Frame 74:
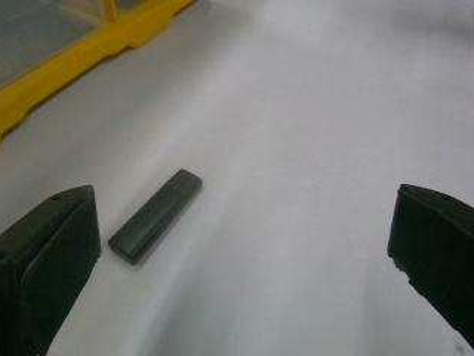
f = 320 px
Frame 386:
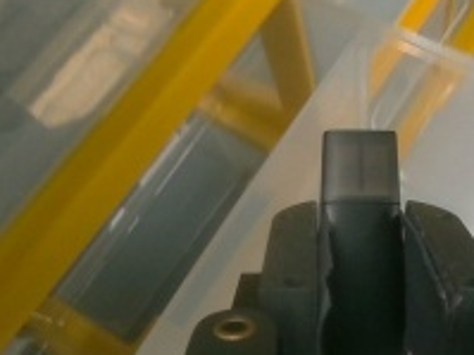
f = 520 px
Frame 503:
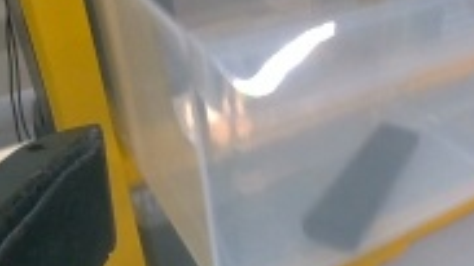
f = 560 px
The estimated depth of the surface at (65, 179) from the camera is 8.3 cm.
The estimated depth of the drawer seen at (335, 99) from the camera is 13.8 cm.
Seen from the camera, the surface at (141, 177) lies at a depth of 21.6 cm.
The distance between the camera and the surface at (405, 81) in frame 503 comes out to 14.6 cm.
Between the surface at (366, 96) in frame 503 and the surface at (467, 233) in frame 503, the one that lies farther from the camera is the surface at (467, 233) in frame 503.
